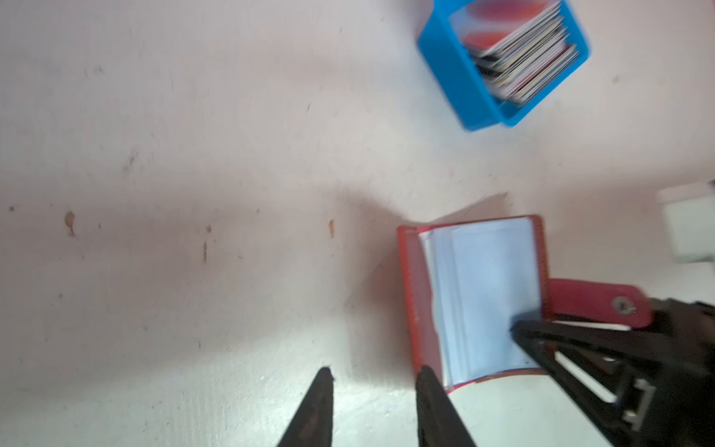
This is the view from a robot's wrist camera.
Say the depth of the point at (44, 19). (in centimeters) 15.2
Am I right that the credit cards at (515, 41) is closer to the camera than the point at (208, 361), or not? no
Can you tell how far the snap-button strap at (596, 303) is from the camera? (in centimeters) 19.0
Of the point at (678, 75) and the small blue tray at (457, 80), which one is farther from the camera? point at (678, 75)
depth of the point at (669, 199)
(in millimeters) 134
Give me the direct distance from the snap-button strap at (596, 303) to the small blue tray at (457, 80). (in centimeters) 16.3
